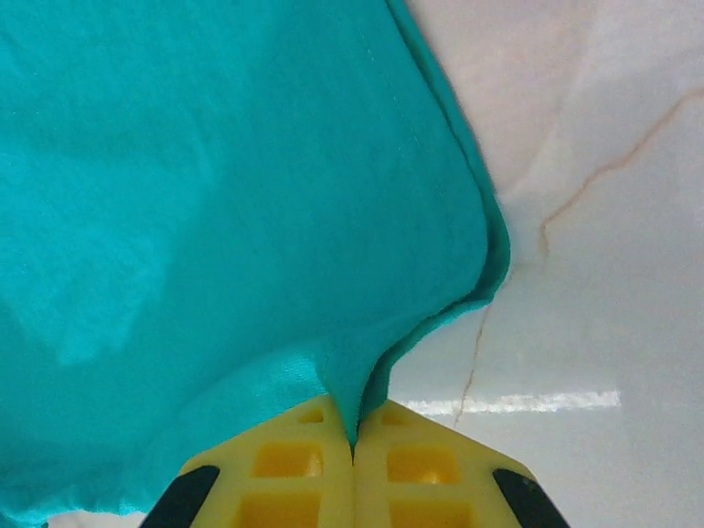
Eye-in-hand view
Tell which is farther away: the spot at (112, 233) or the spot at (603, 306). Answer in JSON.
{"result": "spot at (112, 233)"}

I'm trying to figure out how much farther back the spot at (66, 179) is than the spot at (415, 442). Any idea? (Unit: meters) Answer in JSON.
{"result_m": 0.159}

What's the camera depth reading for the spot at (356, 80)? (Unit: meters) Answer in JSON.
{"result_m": 0.142}

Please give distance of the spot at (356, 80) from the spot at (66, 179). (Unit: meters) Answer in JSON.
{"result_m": 0.178}

